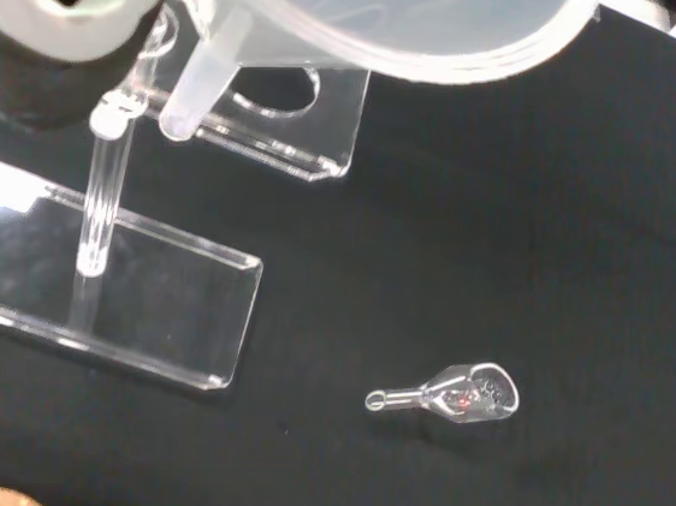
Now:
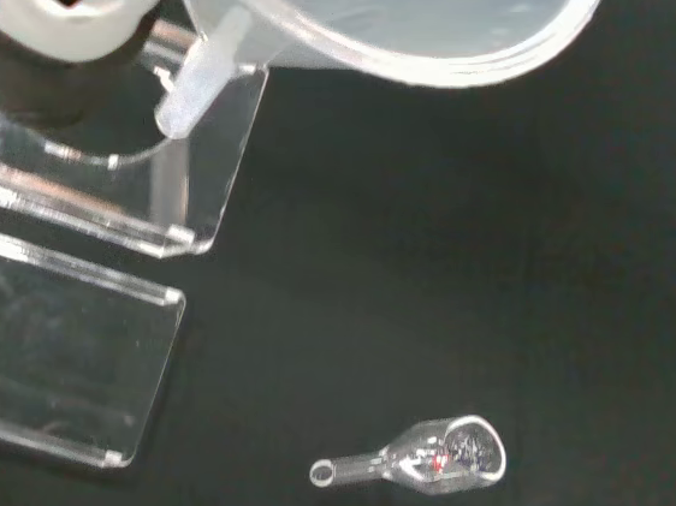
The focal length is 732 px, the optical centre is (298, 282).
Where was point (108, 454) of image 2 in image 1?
[211, 378]
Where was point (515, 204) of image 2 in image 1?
[521, 204]
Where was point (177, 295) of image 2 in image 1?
[256, 261]
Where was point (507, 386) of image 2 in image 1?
[517, 346]
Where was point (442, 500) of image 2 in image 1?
[467, 430]
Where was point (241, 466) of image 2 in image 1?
[311, 395]
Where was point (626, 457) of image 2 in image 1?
[614, 406]
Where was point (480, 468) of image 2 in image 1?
[498, 404]
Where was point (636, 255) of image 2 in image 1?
[621, 249]
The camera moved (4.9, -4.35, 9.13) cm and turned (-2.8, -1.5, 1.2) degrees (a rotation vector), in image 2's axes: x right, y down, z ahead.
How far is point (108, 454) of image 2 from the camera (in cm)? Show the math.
Same point in image 1: (211, 378)
Lens distortion: small
With the camera's turn undone = (211, 378) rotated by (2.8, 1.5, -1.2) degrees = (232, 343)
Shift in x = 232 − 108 = 124 px
Pixels from centre = 232 − 298 = -66 px
Depth = (focal length × move right − pixels from centre × move ahead) ÷ shift = (732 × 4.9 − (-66) × 9.13) ÷ 124 = (3586.8 − (-602.58)) ÷ 124 = 4189.38 ÷ 124 = 33.8 cm
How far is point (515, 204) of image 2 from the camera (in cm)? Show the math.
Same point in image 1: (521, 204)
Lens distortion: small
With the camera's turn undone = (521, 204) rotated by (2.8, 1.5, -1.2) degrees = (542, 162)
Shift in y = 162 − 204 = -42 px
Pixels from centre = 162 − 282 = -120 px
Depth = (focal length × move down − pixels from centre × move ahead) ÷ shift = (732 × (-4.35) − (-120) × 9.13) ÷ (-42) = (-3184.2 − (-1095.6)) ÷ (-42) = -2088.6 ÷ (-42) = 49.7 cm
